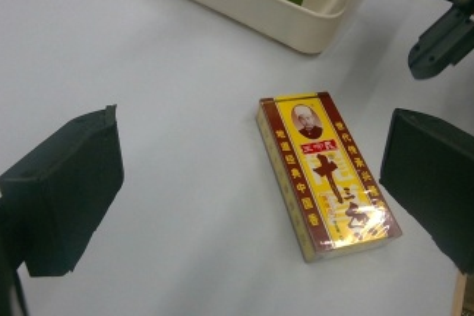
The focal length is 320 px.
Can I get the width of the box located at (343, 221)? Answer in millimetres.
I'd say 61 millimetres.
